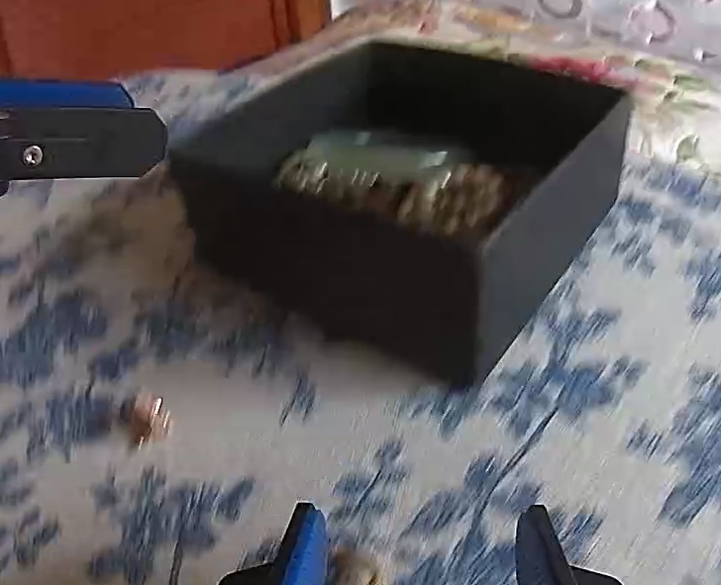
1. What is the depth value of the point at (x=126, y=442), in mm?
183 millimeters
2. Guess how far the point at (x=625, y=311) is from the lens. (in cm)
20 centimeters
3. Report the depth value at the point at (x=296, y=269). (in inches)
8 inches
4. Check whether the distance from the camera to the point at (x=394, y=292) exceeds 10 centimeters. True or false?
True
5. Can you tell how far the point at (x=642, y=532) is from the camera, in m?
0.14 meters
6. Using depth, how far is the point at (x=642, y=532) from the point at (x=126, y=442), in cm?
16 centimeters
